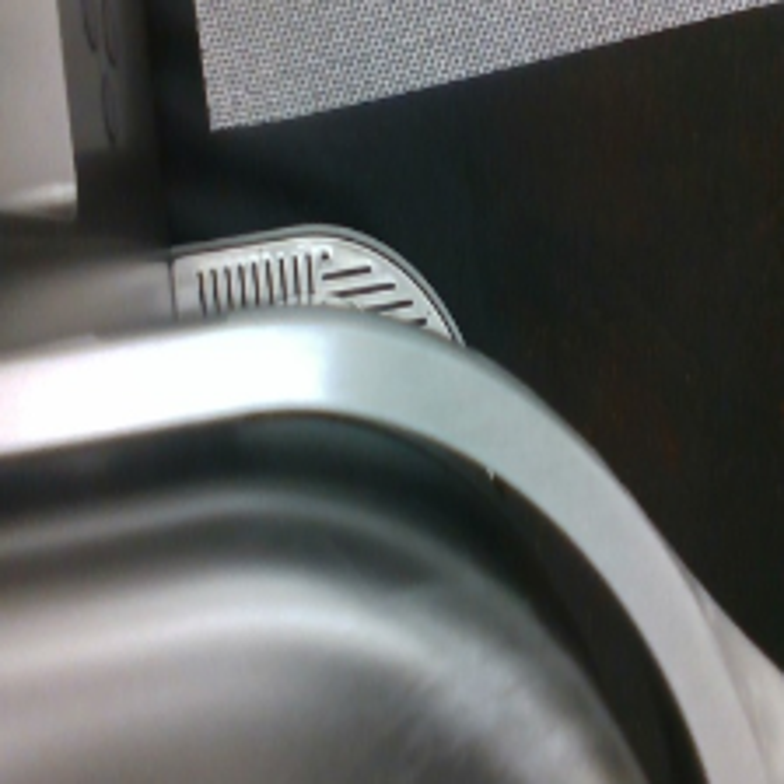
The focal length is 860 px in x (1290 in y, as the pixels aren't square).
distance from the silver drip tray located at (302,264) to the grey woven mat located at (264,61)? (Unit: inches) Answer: Looks like 2.6 inches.
